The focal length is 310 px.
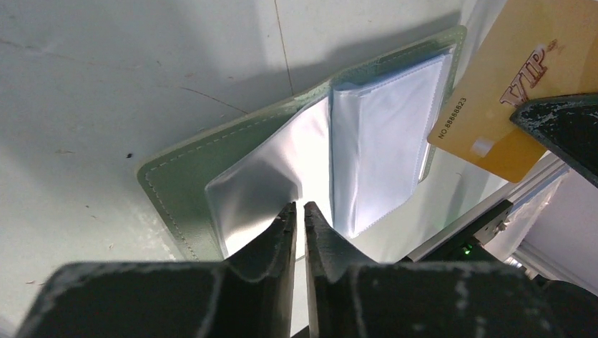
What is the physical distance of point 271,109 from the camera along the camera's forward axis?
117 mm

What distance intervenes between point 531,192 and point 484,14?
355mm

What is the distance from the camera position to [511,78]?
14.9cm

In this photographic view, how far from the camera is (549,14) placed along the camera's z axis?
0.443 ft

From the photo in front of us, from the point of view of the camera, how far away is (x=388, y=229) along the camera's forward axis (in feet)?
0.769

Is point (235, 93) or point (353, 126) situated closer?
point (235, 93)

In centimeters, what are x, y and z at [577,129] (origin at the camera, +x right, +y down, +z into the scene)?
(12.7, -1.8, 13.7)

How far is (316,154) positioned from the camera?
0.141 metres

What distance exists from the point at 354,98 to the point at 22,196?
0.369 ft

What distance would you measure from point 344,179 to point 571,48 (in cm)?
11.5

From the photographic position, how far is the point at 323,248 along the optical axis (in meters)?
0.088

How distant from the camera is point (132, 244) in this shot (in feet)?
0.381

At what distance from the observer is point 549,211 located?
1.786 feet

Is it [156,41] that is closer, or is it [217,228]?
[156,41]

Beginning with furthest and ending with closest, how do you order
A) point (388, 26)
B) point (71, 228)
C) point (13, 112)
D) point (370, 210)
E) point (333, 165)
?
point (370, 210), point (333, 165), point (388, 26), point (71, 228), point (13, 112)

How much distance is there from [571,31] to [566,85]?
0.023 meters

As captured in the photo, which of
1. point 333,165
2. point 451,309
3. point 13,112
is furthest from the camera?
point 333,165

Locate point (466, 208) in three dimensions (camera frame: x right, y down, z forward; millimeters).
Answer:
(171, 40, 312)

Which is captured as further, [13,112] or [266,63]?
[266,63]

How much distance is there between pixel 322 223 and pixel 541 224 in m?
0.639

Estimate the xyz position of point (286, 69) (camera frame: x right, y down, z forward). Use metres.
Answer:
(-0.004, -0.036, 0.112)

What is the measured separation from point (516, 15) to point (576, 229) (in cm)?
56.2

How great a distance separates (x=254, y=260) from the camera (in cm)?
7.9
